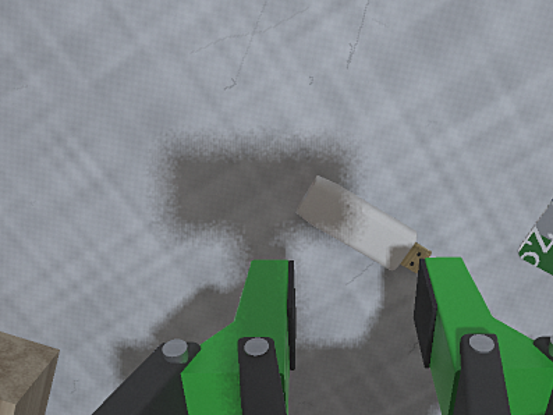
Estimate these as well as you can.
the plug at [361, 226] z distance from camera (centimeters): 17
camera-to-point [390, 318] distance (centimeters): 18
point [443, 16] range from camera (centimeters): 16
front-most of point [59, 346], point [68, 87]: point [68, 87]
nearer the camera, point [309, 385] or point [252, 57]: point [252, 57]
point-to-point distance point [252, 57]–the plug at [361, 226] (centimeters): 6
